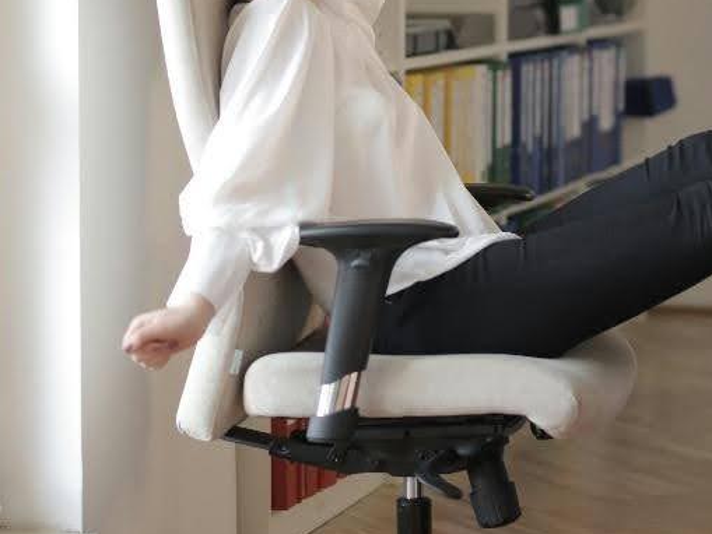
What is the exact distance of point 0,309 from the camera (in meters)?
2.86

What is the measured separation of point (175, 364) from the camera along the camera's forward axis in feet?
10.2

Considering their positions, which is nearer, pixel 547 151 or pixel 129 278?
pixel 129 278

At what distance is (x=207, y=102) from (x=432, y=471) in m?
0.56

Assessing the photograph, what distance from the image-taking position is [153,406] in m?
3.05

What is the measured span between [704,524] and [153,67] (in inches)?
51.9

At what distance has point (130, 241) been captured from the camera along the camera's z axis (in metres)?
2.96

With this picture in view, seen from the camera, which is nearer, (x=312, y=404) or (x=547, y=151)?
(x=312, y=404)

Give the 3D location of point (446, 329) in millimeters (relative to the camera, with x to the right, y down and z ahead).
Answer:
(117, 80, 2677)

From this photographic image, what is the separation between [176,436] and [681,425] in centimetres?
161

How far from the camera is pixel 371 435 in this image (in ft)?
8.52

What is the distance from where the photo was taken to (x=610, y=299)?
2.62 metres

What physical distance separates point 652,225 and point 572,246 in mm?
114

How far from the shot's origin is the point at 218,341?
265 cm

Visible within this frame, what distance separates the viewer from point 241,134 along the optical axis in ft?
8.61

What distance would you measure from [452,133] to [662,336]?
1516mm

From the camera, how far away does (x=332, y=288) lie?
8.98 feet

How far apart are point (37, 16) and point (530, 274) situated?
2.47ft

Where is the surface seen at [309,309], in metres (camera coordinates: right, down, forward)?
(-0.06, 0.06, 2.89)

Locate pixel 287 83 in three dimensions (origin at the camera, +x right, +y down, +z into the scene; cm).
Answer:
(-9, -24, 267)
